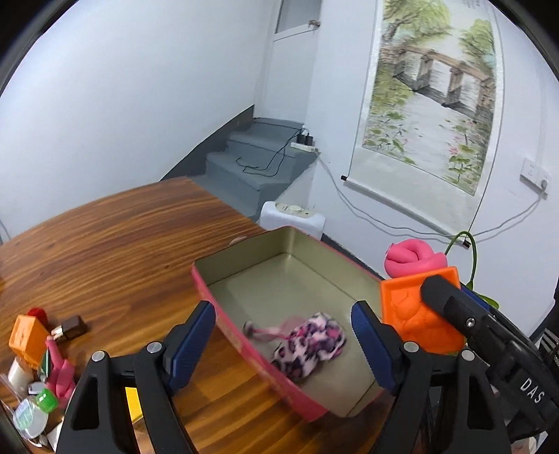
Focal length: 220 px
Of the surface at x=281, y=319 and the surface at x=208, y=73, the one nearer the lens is the surface at x=281, y=319.
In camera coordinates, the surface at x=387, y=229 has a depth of 1.07 m.
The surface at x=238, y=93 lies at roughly 1.57 m from the camera.
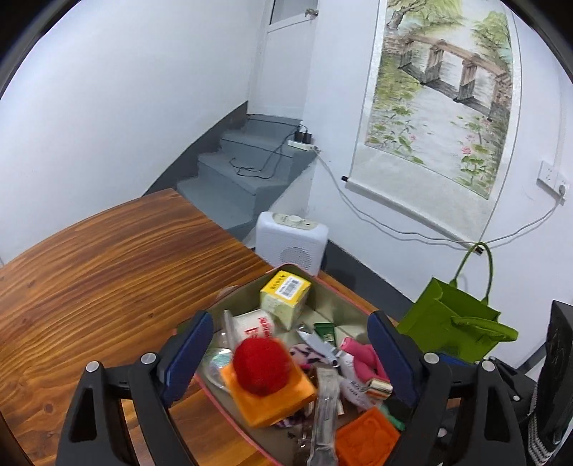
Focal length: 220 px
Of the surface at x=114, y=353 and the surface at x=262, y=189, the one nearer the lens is the surface at x=114, y=353.
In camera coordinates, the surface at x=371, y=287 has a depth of 1.25 m.
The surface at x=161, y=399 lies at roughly 0.05 m from the camera.
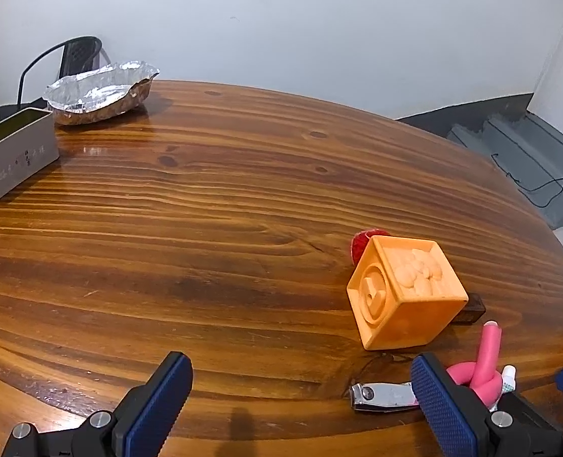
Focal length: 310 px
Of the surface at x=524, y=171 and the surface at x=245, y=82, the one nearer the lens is the surface at x=524, y=171.
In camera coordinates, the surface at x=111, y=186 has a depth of 0.27 m.
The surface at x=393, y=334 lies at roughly 0.17 m from the camera.
